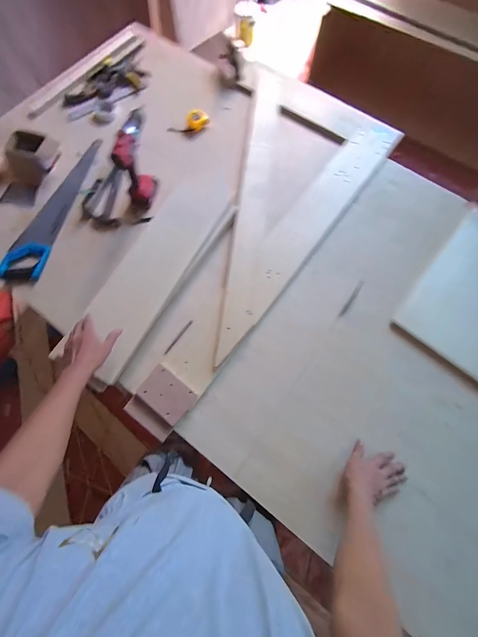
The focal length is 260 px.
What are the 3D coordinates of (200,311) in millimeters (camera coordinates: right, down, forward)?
(-115, -20, 800)

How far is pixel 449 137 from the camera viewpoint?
4.636 feet

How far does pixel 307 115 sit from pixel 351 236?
0.53m

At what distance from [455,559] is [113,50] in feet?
7.38

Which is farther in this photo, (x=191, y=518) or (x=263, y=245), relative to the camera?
(x=263, y=245)

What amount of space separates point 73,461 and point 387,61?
2.71 m

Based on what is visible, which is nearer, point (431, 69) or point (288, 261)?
point (288, 261)

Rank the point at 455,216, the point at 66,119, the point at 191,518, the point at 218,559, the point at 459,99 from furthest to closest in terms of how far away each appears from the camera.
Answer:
1. the point at 459,99
2. the point at 66,119
3. the point at 455,216
4. the point at 191,518
5. the point at 218,559

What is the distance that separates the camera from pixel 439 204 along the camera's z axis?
2.880 feet

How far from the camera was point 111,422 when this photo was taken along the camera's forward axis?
52.14 inches

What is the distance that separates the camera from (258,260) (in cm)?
84.1

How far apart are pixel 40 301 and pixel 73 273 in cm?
13.8

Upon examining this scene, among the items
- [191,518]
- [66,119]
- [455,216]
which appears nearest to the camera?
[191,518]

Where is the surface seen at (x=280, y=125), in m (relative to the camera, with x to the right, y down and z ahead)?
(0.153, -0.718, 0.984)

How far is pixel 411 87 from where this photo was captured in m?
1.50

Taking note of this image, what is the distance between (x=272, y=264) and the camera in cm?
84.2

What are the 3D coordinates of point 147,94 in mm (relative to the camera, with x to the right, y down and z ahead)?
(-358, -879, 1037)

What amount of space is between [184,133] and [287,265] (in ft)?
2.18

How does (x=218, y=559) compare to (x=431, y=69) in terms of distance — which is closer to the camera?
(x=218, y=559)

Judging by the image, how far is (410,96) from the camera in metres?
1.52

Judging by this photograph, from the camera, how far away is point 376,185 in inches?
36.62

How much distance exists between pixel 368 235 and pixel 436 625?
4.229 feet

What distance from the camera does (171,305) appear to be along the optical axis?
0.80m
